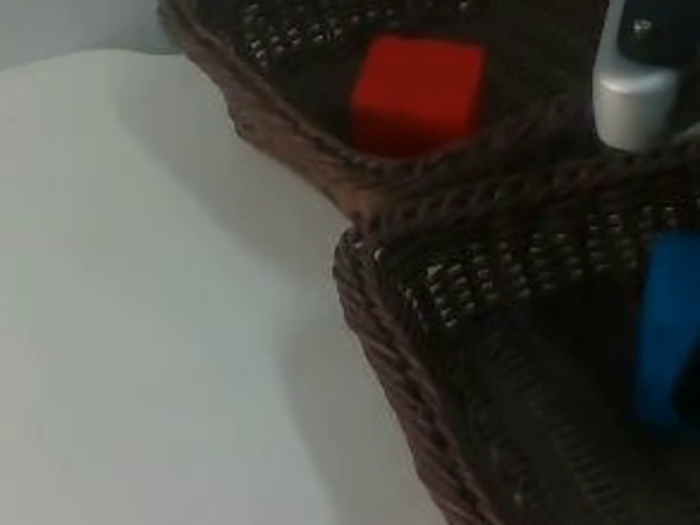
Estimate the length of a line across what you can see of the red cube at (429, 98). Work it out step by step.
Real size ≈ 5.2 cm
Endpoints: (355, 94), (481, 102)
Size in pixels = √((481 - 355)² + (102 - 94)²) = 126 px
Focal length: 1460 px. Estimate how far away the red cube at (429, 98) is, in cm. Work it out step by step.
Depth = focal length × real size / size in pixels = 1460 × 5.2 / 126 = 60.3 cm
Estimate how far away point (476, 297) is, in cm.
57.1
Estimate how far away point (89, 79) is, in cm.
74.2
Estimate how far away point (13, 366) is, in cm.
58.9
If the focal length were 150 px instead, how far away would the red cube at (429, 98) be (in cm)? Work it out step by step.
Depth = focal length × real size / size in pixels = 150 × 5.2 / 126 = 6.2 cm
